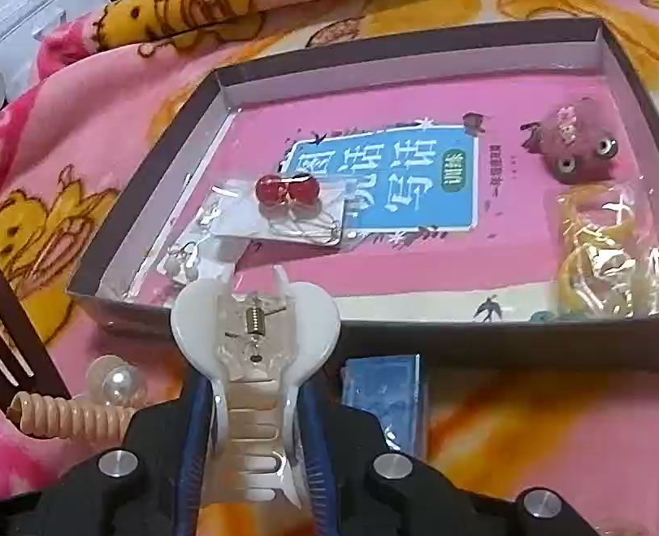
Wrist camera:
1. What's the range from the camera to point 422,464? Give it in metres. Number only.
0.084
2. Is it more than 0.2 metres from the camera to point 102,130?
Yes.
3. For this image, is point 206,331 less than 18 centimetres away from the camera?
Yes.
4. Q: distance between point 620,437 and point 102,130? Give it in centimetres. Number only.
48.5
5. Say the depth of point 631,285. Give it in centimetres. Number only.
17.7
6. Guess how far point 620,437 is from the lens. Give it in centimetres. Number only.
15.7
